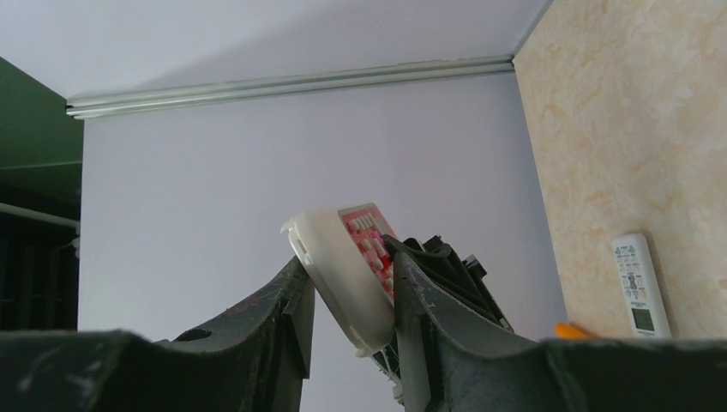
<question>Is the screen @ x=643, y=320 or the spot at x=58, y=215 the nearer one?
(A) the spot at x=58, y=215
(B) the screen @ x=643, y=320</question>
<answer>B</answer>
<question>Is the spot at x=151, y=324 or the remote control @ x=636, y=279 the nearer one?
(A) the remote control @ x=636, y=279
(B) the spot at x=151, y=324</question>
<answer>A</answer>
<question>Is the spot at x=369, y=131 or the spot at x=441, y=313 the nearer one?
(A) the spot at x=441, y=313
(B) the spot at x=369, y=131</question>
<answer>A</answer>
